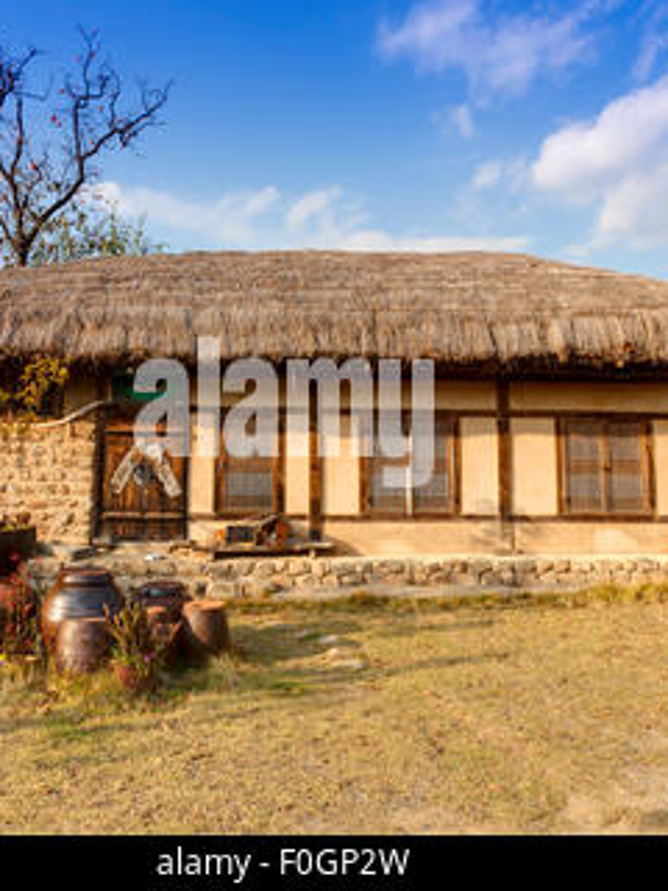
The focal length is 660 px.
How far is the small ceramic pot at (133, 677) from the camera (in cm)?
398.4
